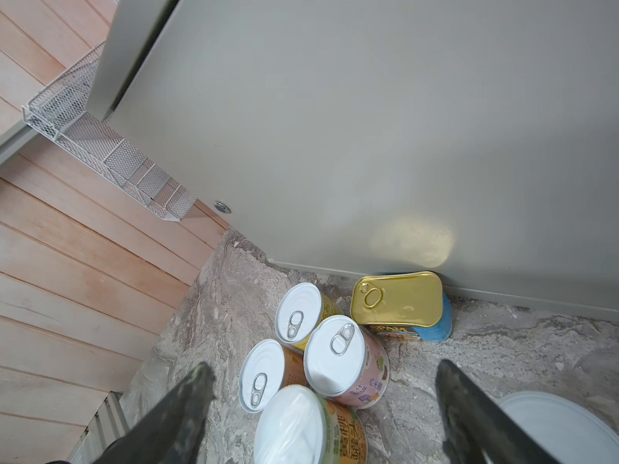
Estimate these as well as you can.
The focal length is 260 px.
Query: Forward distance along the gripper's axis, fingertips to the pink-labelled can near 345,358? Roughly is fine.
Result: About 116 mm
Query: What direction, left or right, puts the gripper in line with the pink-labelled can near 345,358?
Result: Right
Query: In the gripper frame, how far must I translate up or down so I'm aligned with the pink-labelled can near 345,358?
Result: 141 mm down
